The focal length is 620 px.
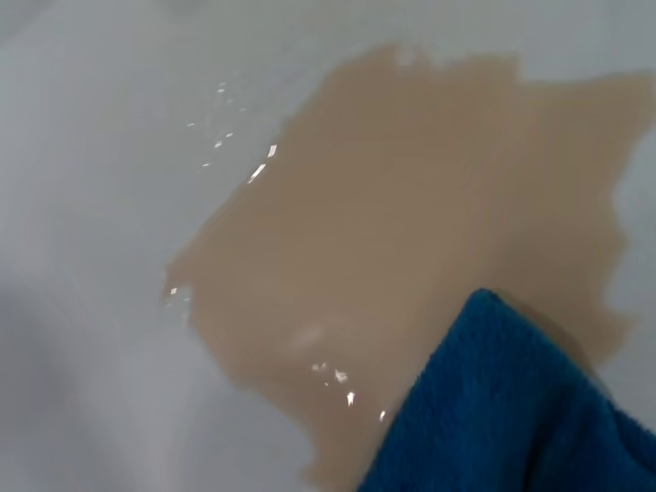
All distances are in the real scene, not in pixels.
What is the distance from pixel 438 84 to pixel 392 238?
0.184 ft

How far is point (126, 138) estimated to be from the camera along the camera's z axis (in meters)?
0.245

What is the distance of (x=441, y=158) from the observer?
212 millimetres

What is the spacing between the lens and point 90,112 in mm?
251

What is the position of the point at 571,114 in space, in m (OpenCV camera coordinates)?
(0.077, -0.043, 0.203)

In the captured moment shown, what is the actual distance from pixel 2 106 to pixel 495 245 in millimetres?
209

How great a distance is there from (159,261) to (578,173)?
15.0 centimetres

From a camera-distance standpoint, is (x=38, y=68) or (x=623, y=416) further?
(x=38, y=68)

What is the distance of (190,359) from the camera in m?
0.224

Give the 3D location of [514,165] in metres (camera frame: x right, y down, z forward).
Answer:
(0.059, -0.027, 0.206)

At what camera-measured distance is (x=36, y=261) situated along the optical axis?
0.247 m

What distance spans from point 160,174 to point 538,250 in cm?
14.1

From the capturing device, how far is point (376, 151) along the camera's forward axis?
218mm

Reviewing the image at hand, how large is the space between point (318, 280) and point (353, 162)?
44mm

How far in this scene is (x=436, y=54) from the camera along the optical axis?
218mm

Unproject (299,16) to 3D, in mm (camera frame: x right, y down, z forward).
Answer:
(-13, -87, 234)

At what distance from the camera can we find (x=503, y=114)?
209mm

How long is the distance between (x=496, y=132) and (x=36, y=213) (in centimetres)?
18.0

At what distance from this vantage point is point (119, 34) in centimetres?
25.4
